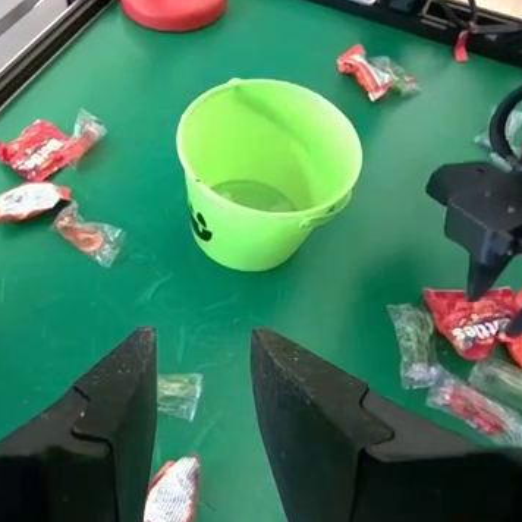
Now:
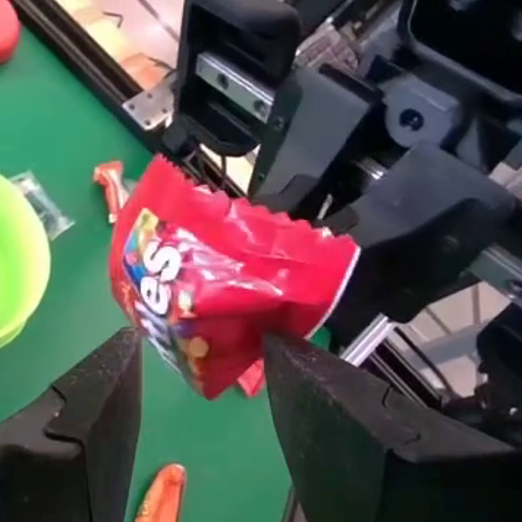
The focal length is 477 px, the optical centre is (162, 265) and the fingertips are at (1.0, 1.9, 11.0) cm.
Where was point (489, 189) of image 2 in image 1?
out of view
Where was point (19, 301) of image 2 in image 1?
[339, 177]
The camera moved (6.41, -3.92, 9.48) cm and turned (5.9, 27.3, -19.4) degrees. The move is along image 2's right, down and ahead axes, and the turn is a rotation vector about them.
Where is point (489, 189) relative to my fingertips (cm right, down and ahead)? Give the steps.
Same point in image 1: out of view, so can't triangulate
Depth ~ 11.7 cm
Right of the camera = (x - centre x) * depth / focal length = (489 - 162) * 11.7 / 477 = 8.0 cm
Down from the camera = (y - centre y) * depth / focal length = (189 - 265) * 11.7 / 477 = -1.9 cm
From the fingertips = (right, down, depth) - fingertips = (8.0, -1.9, 11.7) - (1.0, 1.9, 11.0) = (7.0, -3.8, 0.7) cm
Would the fingertips close on that exact spot? no
